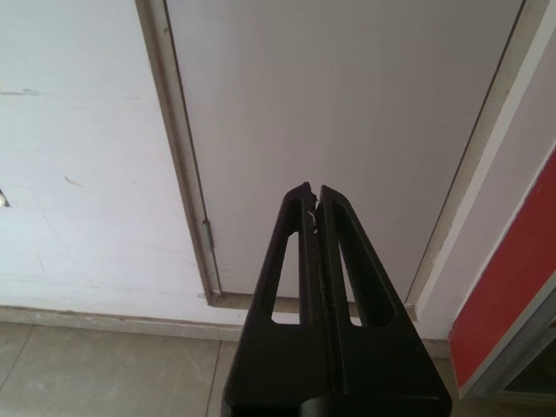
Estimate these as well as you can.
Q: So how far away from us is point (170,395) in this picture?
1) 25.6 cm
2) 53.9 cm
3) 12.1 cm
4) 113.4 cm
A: 4)
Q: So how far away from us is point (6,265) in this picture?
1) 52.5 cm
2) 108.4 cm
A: 2)
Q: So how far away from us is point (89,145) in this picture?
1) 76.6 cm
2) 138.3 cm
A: 1)
